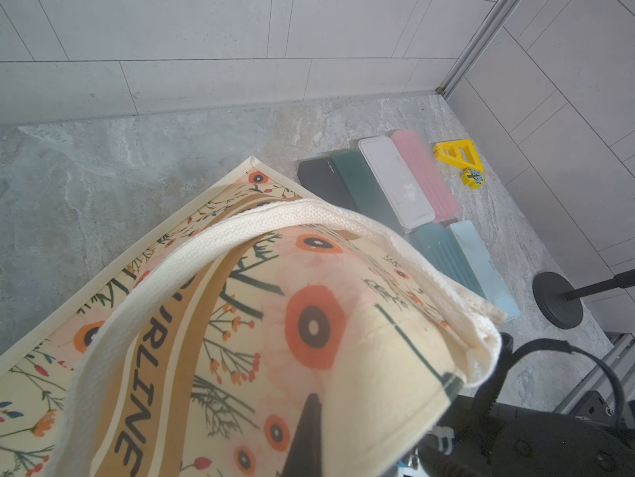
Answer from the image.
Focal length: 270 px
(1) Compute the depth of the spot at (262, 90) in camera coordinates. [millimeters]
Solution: The depth is 544 mm.
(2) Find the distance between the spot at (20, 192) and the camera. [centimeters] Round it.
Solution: Somewhere near 36 cm.
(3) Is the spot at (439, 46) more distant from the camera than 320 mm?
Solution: yes
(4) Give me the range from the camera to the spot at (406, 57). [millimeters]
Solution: I'd estimate 626 mm.
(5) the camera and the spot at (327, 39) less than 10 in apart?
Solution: no
